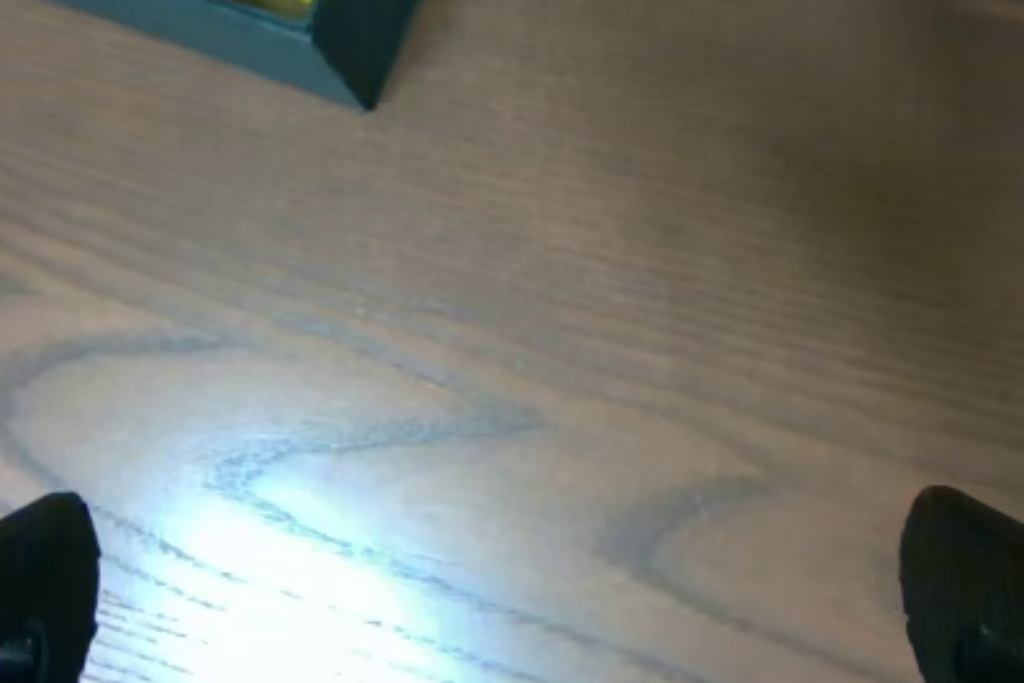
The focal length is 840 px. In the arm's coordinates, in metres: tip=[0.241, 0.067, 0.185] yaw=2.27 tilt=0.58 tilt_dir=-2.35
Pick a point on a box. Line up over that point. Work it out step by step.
Box: pixel (327, 52)
Where the gripper would land: (523, 438)
Gap right in the image ≈ -0.054 m
Gap up in the image ≈ 0.112 m
Image right, in the arm's axes = (cos(yaw), sin(yaw)) = (cos(2.27), sin(2.27)) = (-0.644, 0.765)
Image up, in the arm's axes = (-sin(yaw), cos(yaw)) = (-0.765, -0.644)
Move = gap right × image right + gap up × image up = -0.054 × (-0.644, 0.765) + 0.112 × (-0.765, -0.644) = (-0.051, -0.113) m
Target = tip + move = (0.241, 0.067) + (-0.051, -0.113) = (0.190, -0.046) m
Length of the move = √((-0.051)² + (-0.113)²) = 0.124 m
Lined up before moving (within 0.02 m)? 0.124 ≥ 0.02, so no
